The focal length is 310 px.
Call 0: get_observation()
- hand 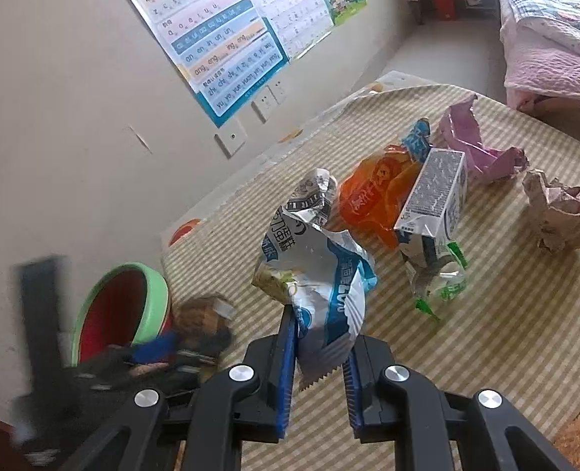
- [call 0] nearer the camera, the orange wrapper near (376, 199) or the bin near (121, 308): the orange wrapper
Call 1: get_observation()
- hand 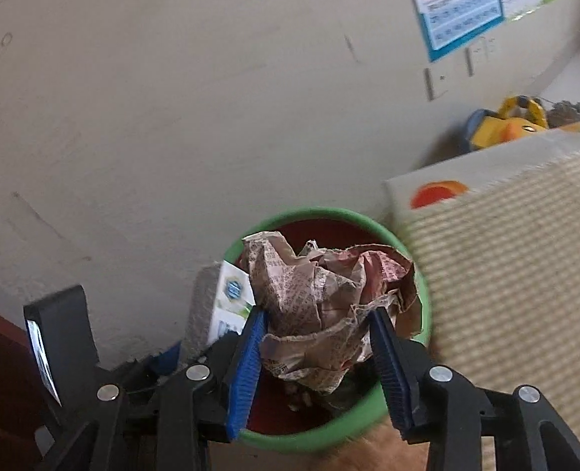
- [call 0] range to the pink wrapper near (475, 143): 28.6cm
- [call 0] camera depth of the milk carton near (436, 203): 23.7cm
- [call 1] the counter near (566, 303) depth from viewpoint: 17.6cm
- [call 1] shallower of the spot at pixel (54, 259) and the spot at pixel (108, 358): the spot at pixel (54, 259)
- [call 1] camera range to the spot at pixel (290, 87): 47.5cm
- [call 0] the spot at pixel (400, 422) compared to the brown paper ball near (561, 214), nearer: the spot at pixel (400, 422)
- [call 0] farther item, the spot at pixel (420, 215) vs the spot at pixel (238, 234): the spot at pixel (238, 234)
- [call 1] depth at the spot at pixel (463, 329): 21.6cm
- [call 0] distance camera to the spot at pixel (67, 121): 50.3cm
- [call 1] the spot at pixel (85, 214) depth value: 42.1cm
